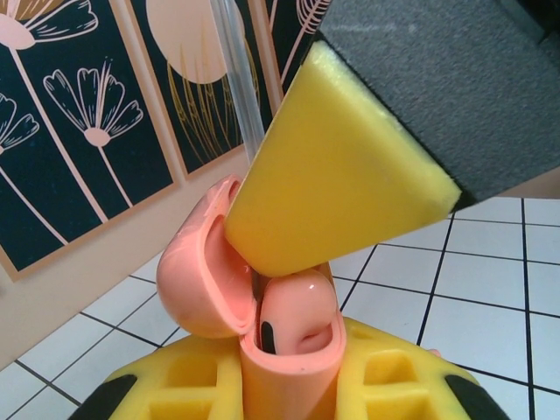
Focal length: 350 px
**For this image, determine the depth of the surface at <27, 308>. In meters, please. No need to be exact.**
around 0.50 m

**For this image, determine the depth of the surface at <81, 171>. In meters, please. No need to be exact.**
around 0.55 m

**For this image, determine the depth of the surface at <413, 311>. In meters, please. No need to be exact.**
around 0.42 m

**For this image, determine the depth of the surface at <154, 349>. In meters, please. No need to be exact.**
around 0.45 m

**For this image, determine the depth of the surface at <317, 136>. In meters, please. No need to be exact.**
around 0.05 m

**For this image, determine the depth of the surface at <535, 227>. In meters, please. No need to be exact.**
around 0.52 m

